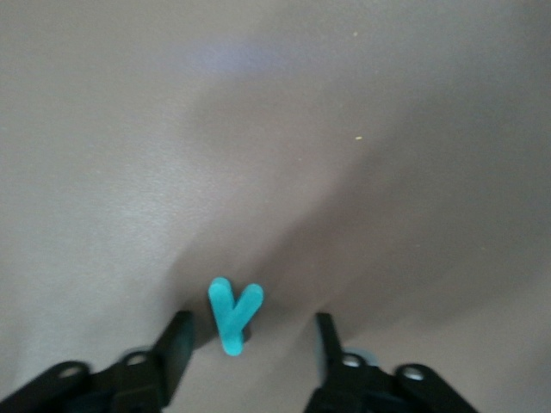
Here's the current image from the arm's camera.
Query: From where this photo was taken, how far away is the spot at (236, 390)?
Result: About 160 millimetres.
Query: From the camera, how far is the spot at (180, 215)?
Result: About 145 millimetres.
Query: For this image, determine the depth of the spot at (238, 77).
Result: About 134 millimetres.
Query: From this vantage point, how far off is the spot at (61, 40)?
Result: About 132 millimetres.
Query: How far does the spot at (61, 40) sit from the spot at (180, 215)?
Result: About 84 millimetres.
